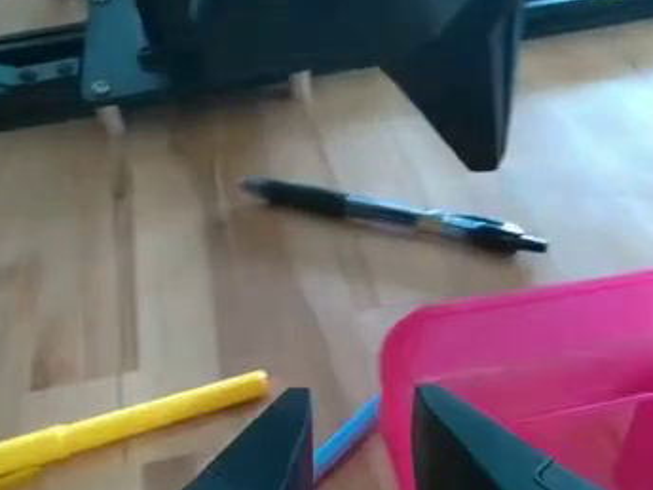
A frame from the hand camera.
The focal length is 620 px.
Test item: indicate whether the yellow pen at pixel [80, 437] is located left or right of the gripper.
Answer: left
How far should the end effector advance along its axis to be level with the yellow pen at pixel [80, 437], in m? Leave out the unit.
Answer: 0.095
